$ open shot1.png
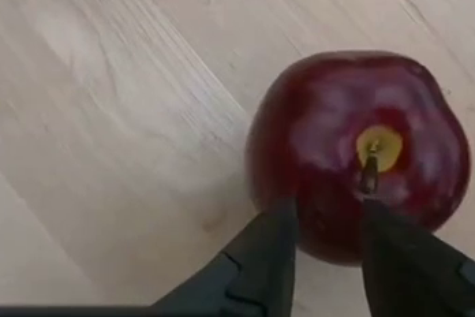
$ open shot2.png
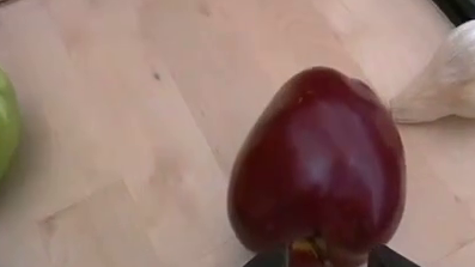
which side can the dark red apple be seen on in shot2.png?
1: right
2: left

1

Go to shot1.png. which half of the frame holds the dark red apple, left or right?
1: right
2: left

1

